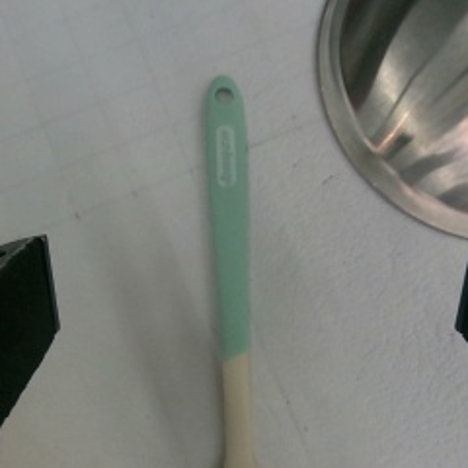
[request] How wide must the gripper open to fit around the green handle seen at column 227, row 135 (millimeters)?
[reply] 15 millimeters
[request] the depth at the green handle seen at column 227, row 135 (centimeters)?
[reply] Depth: 16.9 centimeters.
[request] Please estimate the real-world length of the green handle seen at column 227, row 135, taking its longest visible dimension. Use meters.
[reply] Approximately 0.109 meters.
